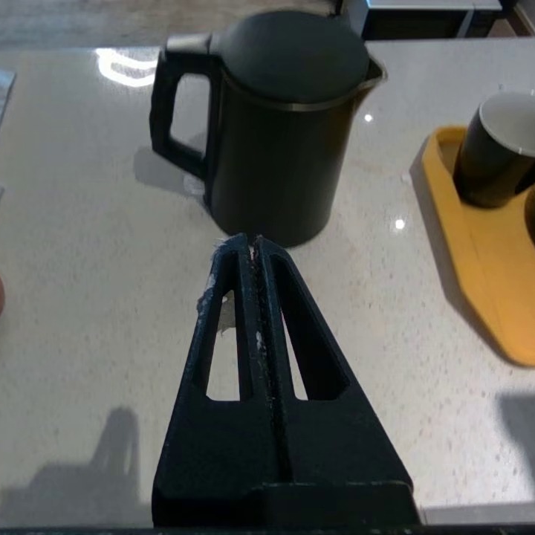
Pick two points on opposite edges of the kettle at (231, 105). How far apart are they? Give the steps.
Real size: about 17.1 cm
Endpoints: (155, 75), (344, 151)
Size in the image = sqrt((344 - 155)^2 + (151 - 75)^2) = 204 px
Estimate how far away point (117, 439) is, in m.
0.407
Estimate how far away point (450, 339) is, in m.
0.453
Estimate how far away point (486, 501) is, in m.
0.382
